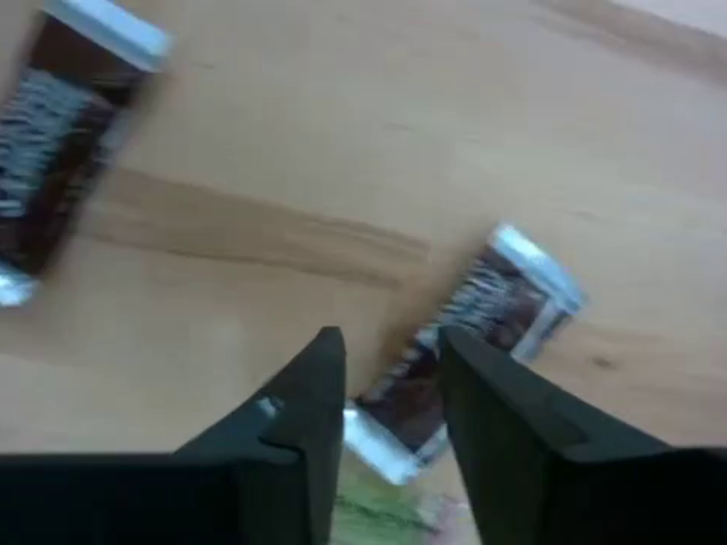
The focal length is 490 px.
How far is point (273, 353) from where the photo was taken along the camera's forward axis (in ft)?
0.460

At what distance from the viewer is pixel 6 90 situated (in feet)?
0.407

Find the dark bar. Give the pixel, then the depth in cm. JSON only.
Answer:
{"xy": [506, 308], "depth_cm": 14.0}

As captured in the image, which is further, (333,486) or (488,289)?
(488,289)

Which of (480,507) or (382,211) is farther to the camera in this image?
(382,211)

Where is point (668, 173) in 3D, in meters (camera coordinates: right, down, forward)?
(0.089, -0.029, 0.143)

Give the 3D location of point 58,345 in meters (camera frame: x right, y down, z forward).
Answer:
(-0.085, 0.020, 0.134)

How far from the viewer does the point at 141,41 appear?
0.396ft

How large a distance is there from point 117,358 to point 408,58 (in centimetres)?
11.5

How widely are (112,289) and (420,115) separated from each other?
97 millimetres

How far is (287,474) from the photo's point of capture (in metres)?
0.048

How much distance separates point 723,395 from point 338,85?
5.95 inches

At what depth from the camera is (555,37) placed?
0.135m

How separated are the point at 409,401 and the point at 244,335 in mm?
51

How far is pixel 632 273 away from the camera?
14.7 cm

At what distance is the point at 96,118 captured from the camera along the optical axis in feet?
0.393

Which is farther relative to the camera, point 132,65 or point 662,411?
point 662,411

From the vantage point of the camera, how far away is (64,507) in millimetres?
33
